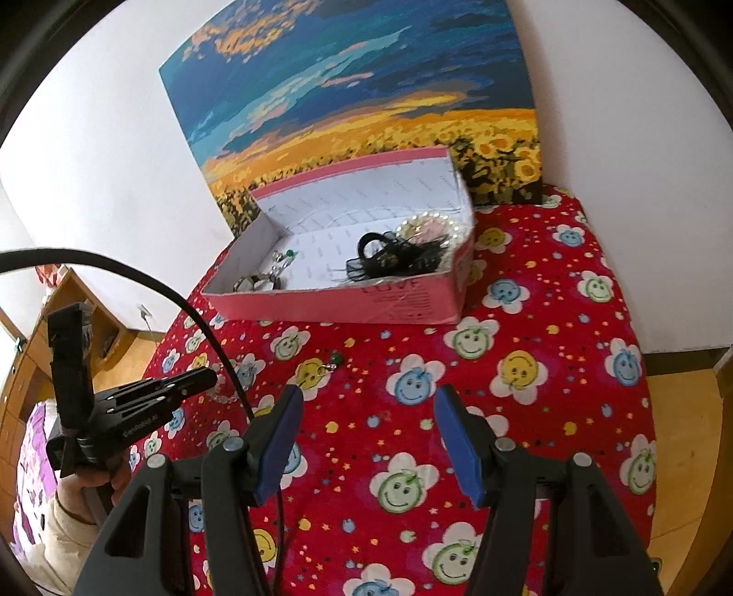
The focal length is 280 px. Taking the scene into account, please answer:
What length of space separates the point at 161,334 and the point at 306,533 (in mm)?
1639

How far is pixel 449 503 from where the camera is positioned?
13.4cm

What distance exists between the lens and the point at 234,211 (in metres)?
0.43

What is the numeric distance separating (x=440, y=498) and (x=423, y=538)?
2.7cm

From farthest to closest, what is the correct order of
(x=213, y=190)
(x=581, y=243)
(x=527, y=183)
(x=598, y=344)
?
(x=213, y=190) → (x=527, y=183) → (x=581, y=243) → (x=598, y=344)

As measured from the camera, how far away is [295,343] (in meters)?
0.26

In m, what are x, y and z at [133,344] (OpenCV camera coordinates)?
(-1.831, 0.207, 1.622)

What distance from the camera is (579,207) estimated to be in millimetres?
270

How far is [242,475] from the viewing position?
0.215 feet

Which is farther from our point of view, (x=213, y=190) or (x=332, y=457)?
(x=213, y=190)

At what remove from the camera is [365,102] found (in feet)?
0.84

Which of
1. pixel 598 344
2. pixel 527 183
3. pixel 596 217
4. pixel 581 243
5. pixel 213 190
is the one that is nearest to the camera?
pixel 598 344

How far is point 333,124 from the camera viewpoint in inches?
11.27

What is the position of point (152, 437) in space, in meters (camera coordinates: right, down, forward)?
(-0.258, 0.143, 0.239)

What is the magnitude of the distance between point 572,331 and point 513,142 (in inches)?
8.62

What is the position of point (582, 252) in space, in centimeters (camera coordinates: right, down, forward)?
(21.0, -6.4, 21.1)

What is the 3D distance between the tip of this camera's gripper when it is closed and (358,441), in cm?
7.0

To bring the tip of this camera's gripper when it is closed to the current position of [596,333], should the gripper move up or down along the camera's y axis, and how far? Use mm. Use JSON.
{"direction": "up", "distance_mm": 24}

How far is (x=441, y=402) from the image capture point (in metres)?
0.11

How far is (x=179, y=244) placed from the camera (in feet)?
2.06

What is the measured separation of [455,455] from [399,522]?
0.294ft

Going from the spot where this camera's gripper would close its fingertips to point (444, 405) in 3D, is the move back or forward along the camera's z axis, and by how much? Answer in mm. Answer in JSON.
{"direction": "back", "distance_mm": 27}

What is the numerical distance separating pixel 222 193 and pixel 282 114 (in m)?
0.19

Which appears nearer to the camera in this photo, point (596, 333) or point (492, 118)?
point (596, 333)

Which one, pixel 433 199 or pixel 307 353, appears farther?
pixel 433 199

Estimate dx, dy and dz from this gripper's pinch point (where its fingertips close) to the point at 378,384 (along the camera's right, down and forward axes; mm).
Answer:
(7, 13, 75)

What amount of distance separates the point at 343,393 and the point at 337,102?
1.053ft
